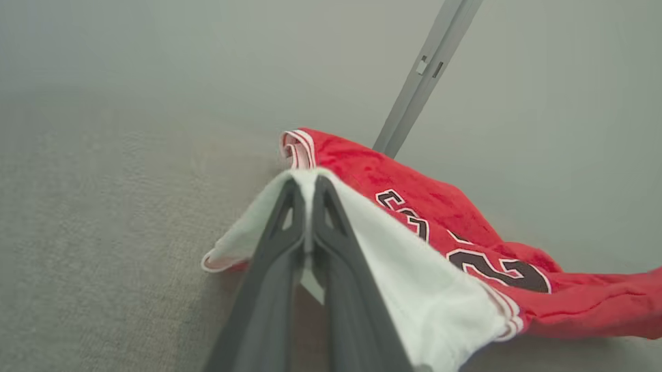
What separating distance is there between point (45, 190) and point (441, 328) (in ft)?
0.952

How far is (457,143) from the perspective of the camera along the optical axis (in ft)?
2.690

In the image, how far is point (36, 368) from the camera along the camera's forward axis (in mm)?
156

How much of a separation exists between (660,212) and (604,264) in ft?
2.166

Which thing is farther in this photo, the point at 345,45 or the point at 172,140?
the point at 345,45

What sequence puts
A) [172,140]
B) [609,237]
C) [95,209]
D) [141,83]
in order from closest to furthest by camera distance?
1. [95,209]
2. [172,140]
3. [141,83]
4. [609,237]

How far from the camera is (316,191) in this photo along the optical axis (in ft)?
0.324

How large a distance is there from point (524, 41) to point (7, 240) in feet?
2.799

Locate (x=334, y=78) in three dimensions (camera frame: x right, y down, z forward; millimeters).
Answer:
(6, -231, 707)

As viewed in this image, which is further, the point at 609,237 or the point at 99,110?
the point at 609,237

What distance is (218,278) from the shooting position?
236 mm

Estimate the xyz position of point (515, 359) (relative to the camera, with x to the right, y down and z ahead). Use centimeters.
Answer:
(14.7, 13.9, 28.5)

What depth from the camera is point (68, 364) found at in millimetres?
163

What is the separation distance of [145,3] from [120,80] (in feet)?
0.582

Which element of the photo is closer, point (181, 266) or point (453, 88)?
point (181, 266)

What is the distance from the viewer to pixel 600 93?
0.766 m

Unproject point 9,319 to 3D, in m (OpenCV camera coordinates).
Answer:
(-0.178, 0.076, 0.165)

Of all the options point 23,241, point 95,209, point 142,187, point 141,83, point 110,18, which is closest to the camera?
point 23,241

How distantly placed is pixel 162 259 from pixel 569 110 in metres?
0.888

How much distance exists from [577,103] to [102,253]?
0.929 m

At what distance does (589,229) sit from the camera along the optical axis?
985 mm

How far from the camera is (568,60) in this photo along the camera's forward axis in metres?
0.724

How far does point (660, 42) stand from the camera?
71.0 cm
